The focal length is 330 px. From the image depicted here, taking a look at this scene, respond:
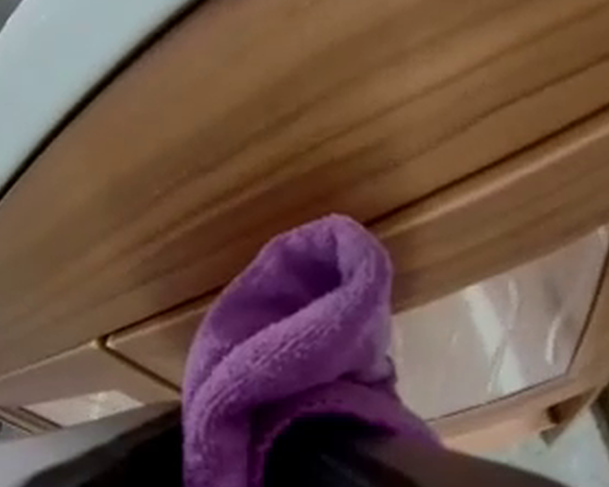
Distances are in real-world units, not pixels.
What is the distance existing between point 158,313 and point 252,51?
4.27 inches

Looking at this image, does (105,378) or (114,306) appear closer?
(114,306)

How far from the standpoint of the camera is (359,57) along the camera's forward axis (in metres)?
0.071

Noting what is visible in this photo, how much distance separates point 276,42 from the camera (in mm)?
67

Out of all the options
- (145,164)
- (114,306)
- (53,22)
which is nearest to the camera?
(53,22)

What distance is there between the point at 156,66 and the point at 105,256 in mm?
71

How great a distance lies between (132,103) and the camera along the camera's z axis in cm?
7.1

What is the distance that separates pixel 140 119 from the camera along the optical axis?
0.074m

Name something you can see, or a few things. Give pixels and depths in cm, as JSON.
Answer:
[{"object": "purple cloth", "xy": [282, 361], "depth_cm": 8.4}, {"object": "sink cabinet", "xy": [402, 99], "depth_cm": 7.9}]

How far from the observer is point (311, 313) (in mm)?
89

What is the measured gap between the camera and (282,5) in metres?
0.062

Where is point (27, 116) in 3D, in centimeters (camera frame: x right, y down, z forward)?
(-7.4, -3.5, 6.6)

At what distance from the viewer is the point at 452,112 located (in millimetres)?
83

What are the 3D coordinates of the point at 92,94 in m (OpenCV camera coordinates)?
(-0.051, -0.038, 0.066)

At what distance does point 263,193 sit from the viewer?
0.306 feet

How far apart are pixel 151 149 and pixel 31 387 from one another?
235 mm

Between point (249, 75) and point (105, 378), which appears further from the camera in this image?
point (105, 378)

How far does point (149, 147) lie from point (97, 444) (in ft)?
0.253
